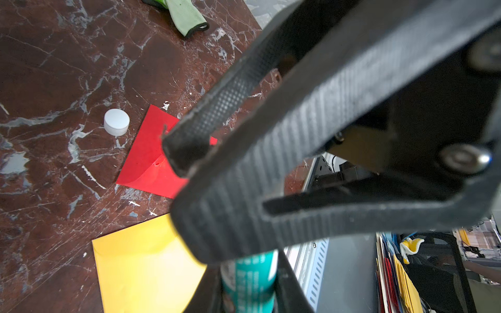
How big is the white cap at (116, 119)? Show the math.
Actual size ≈ 2.9 cm
Opposite edges: (111, 134), (121, 110)
Size in the image = sqrt((121 - 111)^2 + (134 - 110)^2) = 26 px
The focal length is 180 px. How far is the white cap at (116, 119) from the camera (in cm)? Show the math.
Distance = focal length * actual size / size in the image = 180 * 2.9 / 26 = 20.1 cm
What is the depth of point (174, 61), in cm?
29.7
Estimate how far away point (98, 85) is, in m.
0.217
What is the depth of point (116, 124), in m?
0.200
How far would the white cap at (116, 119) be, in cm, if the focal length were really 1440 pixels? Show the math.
Distance = focal length * actual size / size in the image = 1440 * 2.9 / 26 = 160.6 cm
